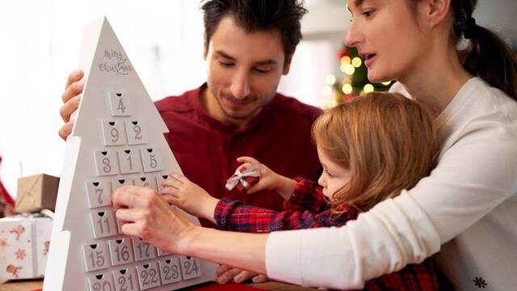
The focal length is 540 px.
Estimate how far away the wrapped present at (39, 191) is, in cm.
140.6
